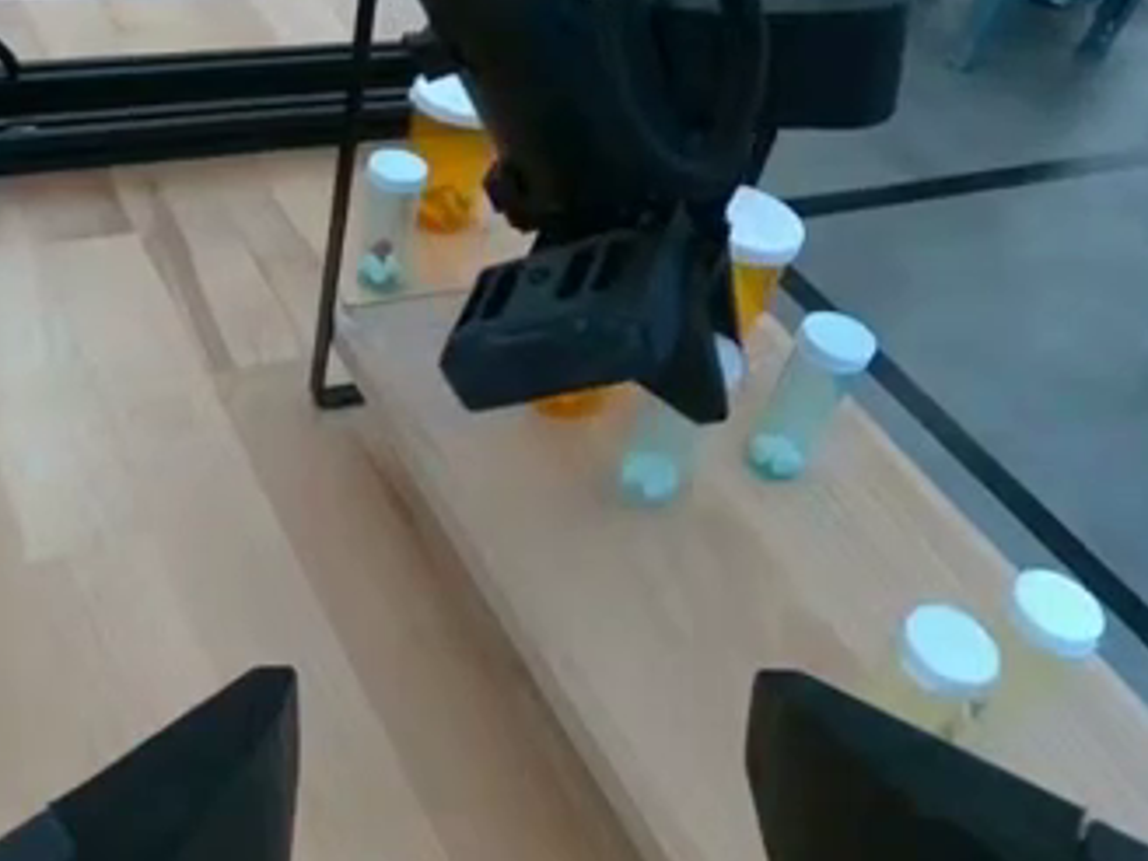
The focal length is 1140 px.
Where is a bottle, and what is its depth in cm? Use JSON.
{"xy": [838, 344], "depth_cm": 39.3}
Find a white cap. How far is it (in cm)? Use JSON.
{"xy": [1055, 607], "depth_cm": 32.2}
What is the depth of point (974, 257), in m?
2.436
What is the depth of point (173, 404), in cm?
47.4
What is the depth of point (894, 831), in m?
0.081
